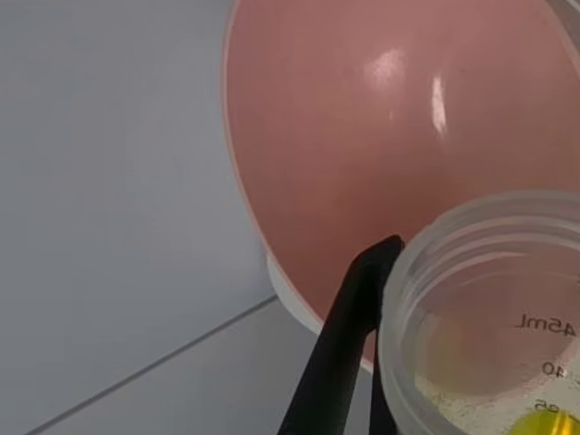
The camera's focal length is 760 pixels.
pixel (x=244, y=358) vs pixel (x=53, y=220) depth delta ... 0.13 m
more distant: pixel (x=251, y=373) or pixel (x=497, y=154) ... pixel (x=251, y=373)
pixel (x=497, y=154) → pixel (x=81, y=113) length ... 0.16 m
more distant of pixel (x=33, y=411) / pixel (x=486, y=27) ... pixel (x=33, y=411)
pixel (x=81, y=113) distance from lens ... 0.31 m
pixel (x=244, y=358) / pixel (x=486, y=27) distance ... 0.26 m
